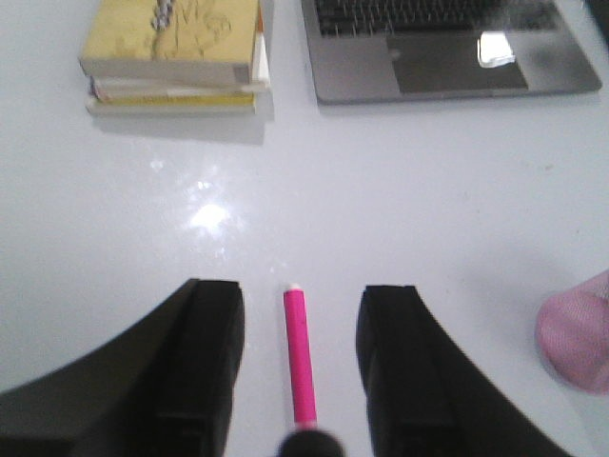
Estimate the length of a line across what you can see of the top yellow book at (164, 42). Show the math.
Real size ≈ 14.4 cm
Edge pixels: (86, 42), (254, 42)
Apparent size = 254 − 86 = 168 px
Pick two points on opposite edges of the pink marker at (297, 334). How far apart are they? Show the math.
Real size ≈ 10.0 cm
Edge pixels: (293, 284), (306, 428)
Apparent size = √((306 − 293)² + (428 − 284)²) = 145 px
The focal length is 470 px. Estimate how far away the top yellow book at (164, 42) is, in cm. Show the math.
Depth = focal length × real size ÷ apparent size = 470 × 14.4 ÷ 168 = 40.3 cm
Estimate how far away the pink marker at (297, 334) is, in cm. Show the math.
Depth = focal length × real size ÷ apparent size = 470 × 10.0 ÷ 145 = 32.4 cm
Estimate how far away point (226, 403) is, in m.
0.091
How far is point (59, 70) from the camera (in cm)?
46.7
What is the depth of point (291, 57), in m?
0.497
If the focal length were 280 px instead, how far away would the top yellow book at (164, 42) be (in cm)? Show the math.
Depth = focal length × real size ÷ apparent size = 280 × 14.4 ÷ 168 = 24.0 cm
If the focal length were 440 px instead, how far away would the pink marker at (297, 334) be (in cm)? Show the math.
Depth = focal length × real size ÷ apparent size = 440 × 10.0 ÷ 145 = 30.3 cm
